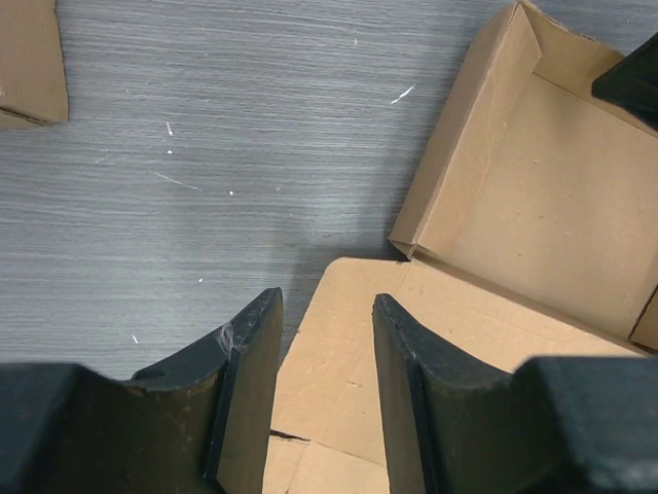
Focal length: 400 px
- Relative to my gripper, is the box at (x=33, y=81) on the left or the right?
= left
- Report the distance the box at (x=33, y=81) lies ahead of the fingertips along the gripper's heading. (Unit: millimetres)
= 176
